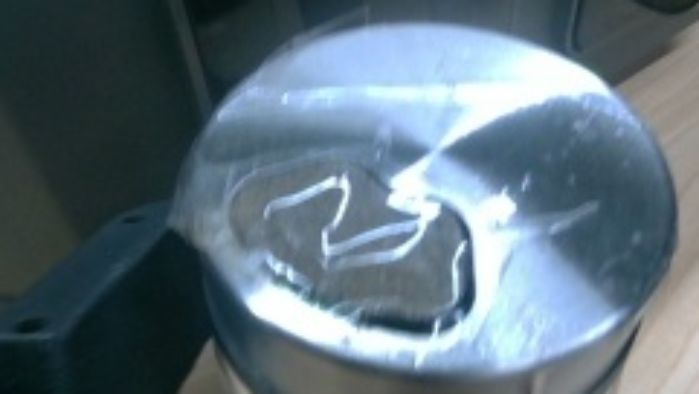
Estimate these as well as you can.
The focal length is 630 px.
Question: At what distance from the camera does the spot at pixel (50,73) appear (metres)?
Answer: 0.097 metres

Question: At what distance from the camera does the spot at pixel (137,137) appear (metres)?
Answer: 0.110 metres

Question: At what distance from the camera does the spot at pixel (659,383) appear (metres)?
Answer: 0.132 metres

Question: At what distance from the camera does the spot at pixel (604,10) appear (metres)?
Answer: 0.163 metres

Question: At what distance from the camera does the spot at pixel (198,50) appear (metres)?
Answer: 0.108 metres

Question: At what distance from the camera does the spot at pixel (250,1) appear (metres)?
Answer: 0.109 metres

